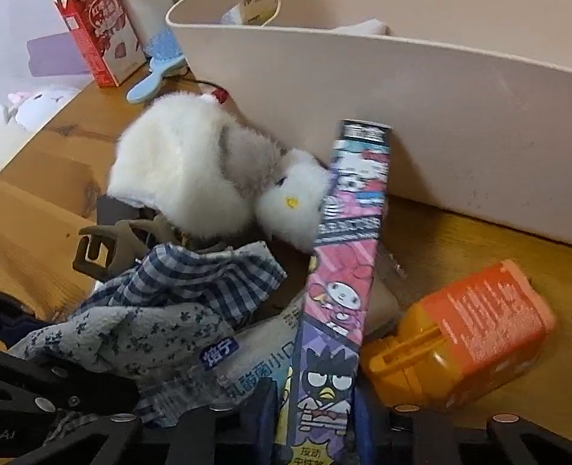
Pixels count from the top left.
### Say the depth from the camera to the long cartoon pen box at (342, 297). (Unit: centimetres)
13.5 centimetres

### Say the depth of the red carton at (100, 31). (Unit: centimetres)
41.8 centimetres

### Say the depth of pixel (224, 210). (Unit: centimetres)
22.2 centimetres

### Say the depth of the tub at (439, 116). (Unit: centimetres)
17.7 centimetres

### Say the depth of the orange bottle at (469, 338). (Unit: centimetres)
14.8 centimetres

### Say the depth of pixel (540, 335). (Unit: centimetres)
14.5 centimetres

